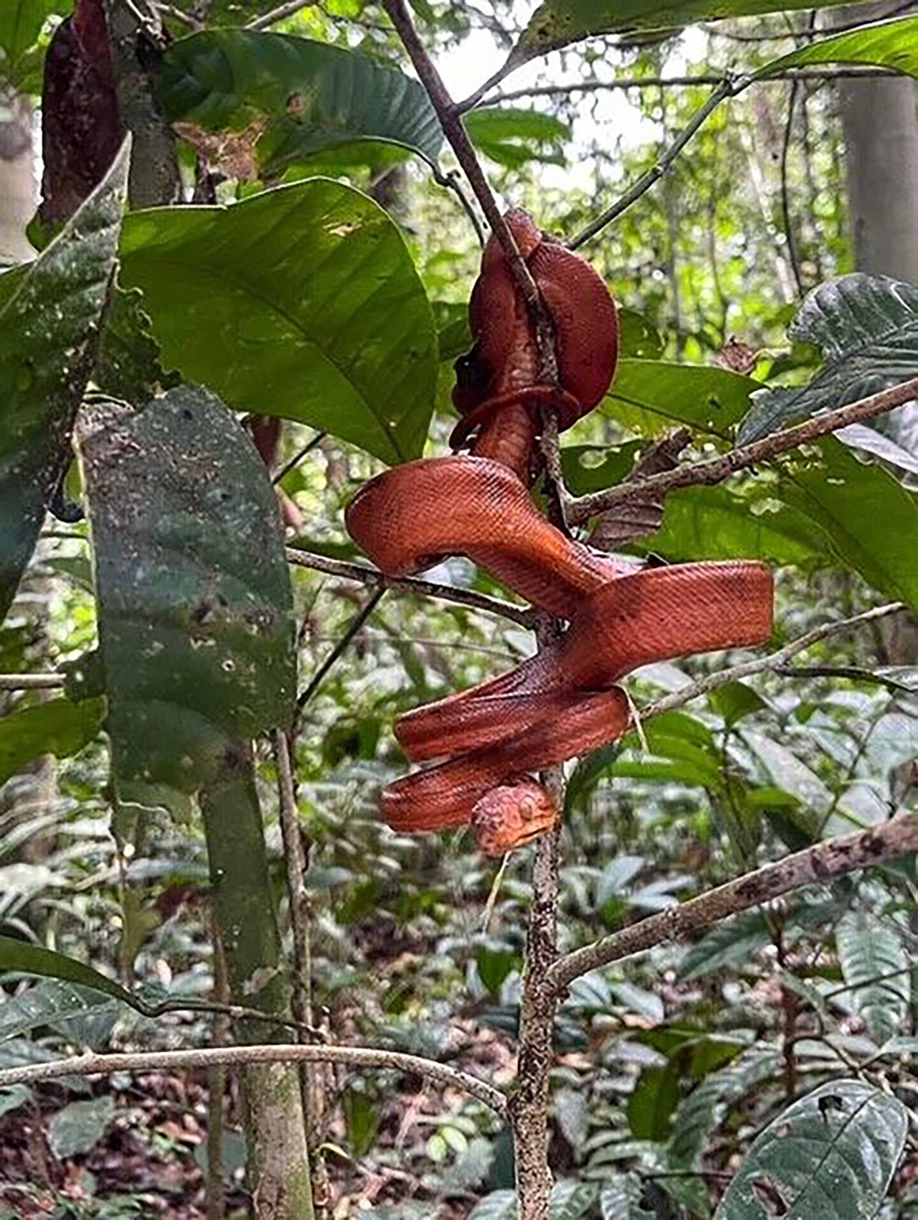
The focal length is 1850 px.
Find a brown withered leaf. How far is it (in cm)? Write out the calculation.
Position in the image: (640, 504)
Edges: (607, 549), (684, 428)
Span in pixels = √((684 − 607)² + (549 − 428)²) = 143 px
True span ≈ 8.9 cm
Depth = focal length × true span ÷ span in pixels = 1850 × 8.9 ÷ 143 = 115.1 cm
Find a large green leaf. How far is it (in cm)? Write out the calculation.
Position in the image: (187, 591)
Edges: (176, 389), (183, 806)
Span in pixels = √((183 − 176)² + (806 − 389)²) = 417 px
True span ≈ 19.0 cm
Depth = focal length × true span ÷ span in pixels = 1850 × 19.0 ÷ 417 = 84.3 cm
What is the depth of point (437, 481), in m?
1.033
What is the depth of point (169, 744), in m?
0.823
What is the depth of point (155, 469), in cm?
85.9
